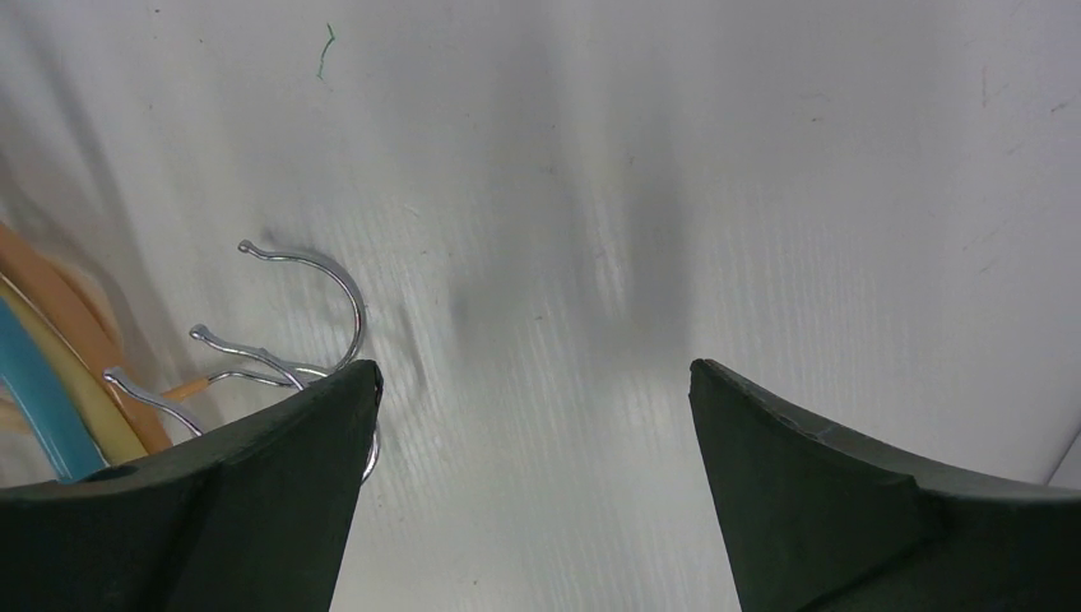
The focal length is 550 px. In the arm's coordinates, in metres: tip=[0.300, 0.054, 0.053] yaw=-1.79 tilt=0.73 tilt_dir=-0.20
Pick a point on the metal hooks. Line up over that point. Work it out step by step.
Metal hooks: at (356, 307)
Where the gripper would land: (535, 334)
Gap right in the image ≈ -0.064 m
Gap up in the image ≈ 0.009 m
Image right, in the arm's axes = (cos(yaw), sin(yaw)) = (cos(-1.79), sin(-1.79)) = (-0.217, -0.976)
Image up, in the arm's axes = (-sin(yaw), cos(yaw)) = (0.976, -0.217)
Move = gap right · image right + gap up · image up = -0.064 · (-0.217, -0.976) + 0.009 · (0.976, -0.217) = (0.023, 0.061) m
New position = tip + move = (0.300, 0.054) + (0.023, 0.061) = (0.323, 0.115) m
Distance to move = √(0.023² + 0.061²) = 0.065 m
Already lined up (within 0.02 m)? 0.065 ≥ 0.02, so no
